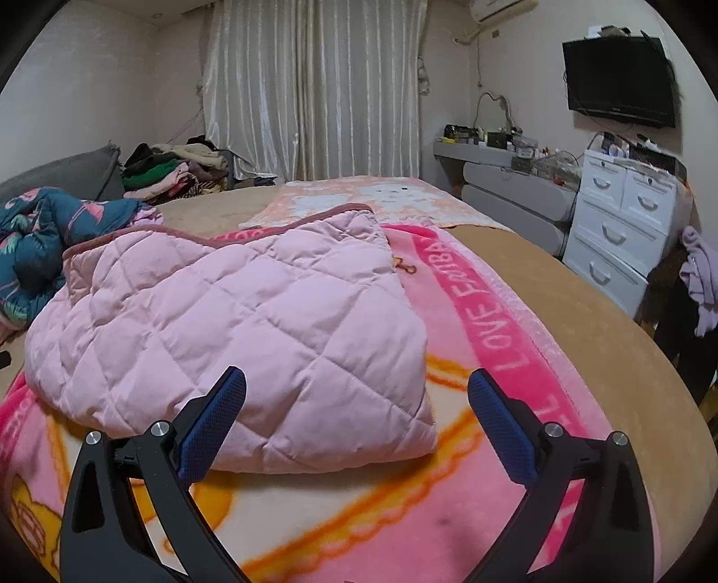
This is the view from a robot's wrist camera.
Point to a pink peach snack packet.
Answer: I don't see any pink peach snack packet in this image.
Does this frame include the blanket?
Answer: yes
